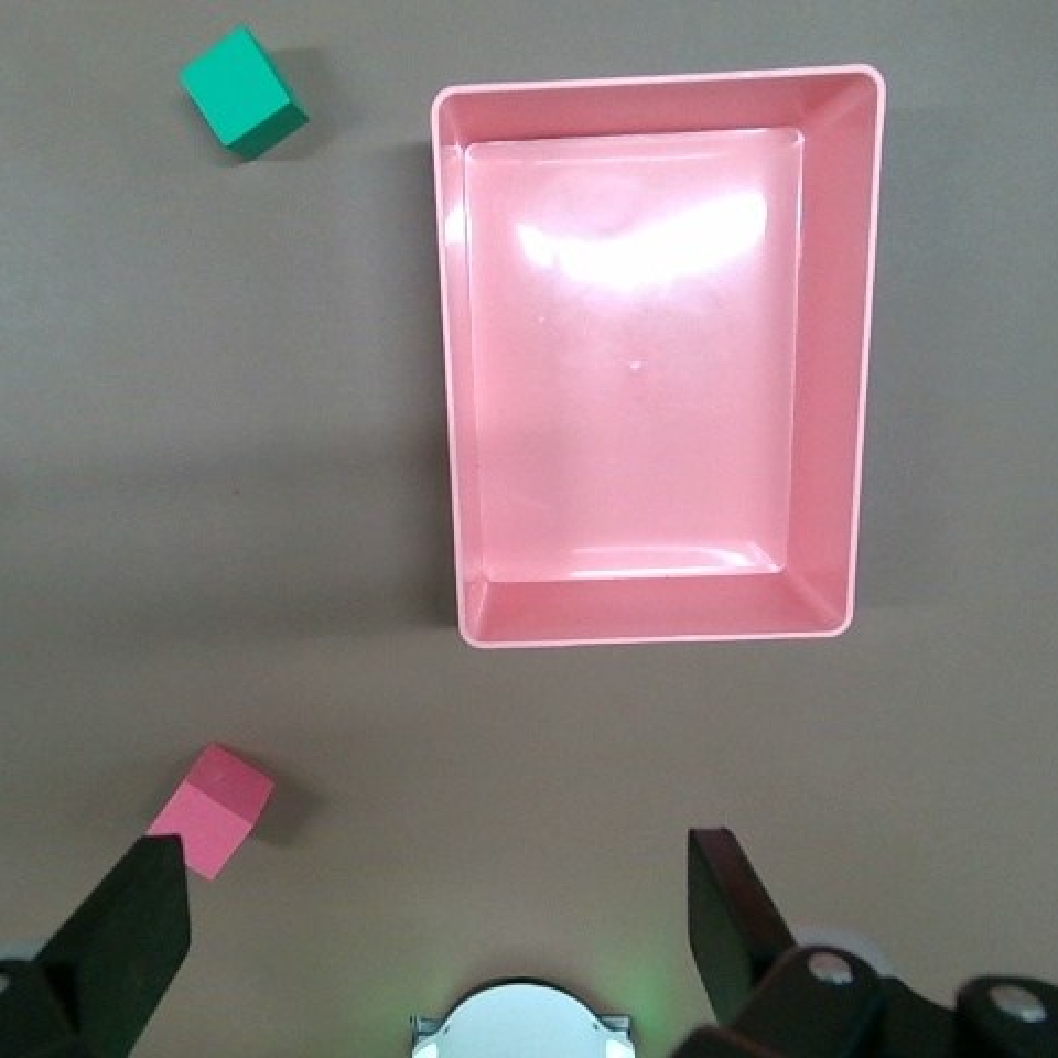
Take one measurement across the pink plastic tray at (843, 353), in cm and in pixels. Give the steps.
Physical span ≈ 32.5 cm
Opposite edges: (655, 79), (684, 640)
Apparent span = √((684 - 655)² + (640 - 79)²) = 562 px
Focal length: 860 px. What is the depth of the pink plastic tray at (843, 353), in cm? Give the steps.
Depth = focal length · physical span / apparent span = 860 · 32.5 / 562 = 49.7 cm
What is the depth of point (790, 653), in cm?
62.9
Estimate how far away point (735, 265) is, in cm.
55.8
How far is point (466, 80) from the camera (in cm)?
53.6
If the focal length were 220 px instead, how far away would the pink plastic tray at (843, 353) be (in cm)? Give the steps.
Depth = focal length · physical span / apparent span = 220 · 32.5 / 562 = 12.7 cm
